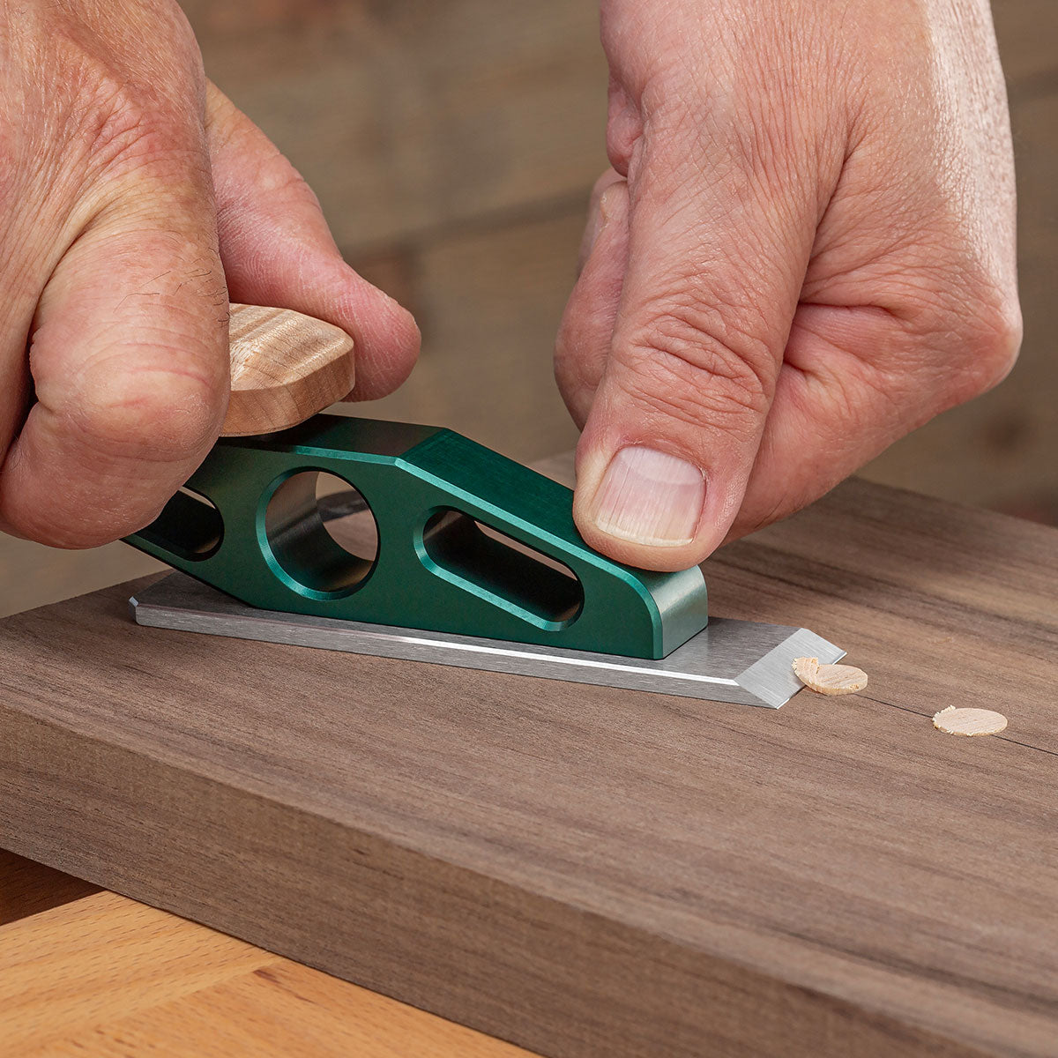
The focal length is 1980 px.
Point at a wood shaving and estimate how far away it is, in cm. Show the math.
Position in the image: (829, 676)
Edge pixels: (793, 670), (866, 683)
Size in the image = √((866 - 793)² + (683 - 670)²) = 74 px
Actual size ≈ 1.1 cm
Depth = focal length × actual size / size in the image = 1980 × 1.1 / 74 = 29.4 cm
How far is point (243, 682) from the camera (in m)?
0.297
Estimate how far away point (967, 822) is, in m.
0.260
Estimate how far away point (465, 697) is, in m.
0.293
